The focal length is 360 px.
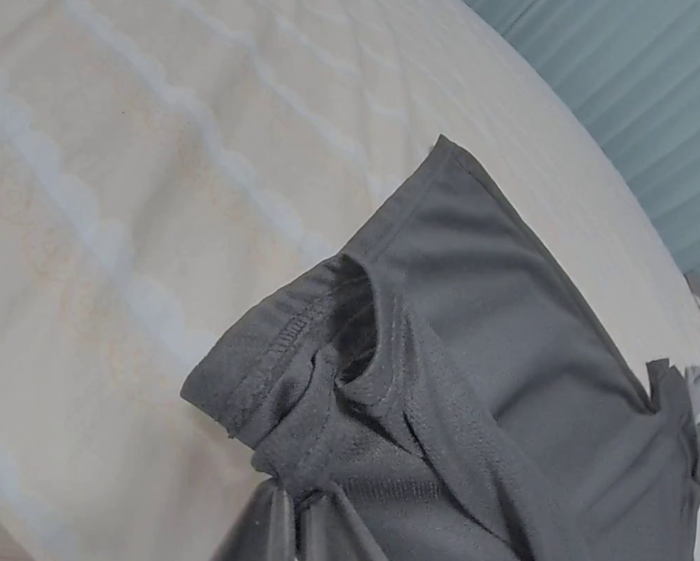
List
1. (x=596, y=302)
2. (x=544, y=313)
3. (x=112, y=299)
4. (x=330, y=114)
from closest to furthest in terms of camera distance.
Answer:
1. (x=112, y=299)
2. (x=330, y=114)
3. (x=544, y=313)
4. (x=596, y=302)

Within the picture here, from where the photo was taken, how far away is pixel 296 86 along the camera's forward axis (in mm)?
224

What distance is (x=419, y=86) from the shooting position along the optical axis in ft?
1.105

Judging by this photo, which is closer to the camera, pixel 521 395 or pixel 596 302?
pixel 521 395

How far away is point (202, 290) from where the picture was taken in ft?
0.421

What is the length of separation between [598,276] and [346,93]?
35.8cm

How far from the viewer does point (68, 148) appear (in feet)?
0.388

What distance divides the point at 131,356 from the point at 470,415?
0.139 metres

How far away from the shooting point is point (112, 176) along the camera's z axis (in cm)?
12.5

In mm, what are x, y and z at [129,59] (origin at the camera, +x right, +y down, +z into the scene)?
(-115, -123, 156)

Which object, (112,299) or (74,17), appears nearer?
(112,299)

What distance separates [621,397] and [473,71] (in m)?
0.474

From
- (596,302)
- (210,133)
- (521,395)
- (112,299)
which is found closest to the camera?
(112,299)

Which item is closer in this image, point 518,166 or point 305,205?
point 305,205

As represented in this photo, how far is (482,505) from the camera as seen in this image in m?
0.143

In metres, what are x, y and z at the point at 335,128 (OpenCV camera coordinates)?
(-0.008, -0.097, 0.224)

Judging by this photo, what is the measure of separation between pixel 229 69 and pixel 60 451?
0.214 metres

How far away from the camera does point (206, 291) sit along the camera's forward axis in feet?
0.422

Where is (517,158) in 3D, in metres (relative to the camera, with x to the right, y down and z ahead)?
(0.198, -0.142, 0.402)

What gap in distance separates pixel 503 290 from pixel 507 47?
1.081 meters

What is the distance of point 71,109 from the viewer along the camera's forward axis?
12.6cm

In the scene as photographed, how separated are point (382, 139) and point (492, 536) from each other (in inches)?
9.59

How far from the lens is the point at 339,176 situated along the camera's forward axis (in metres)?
0.204
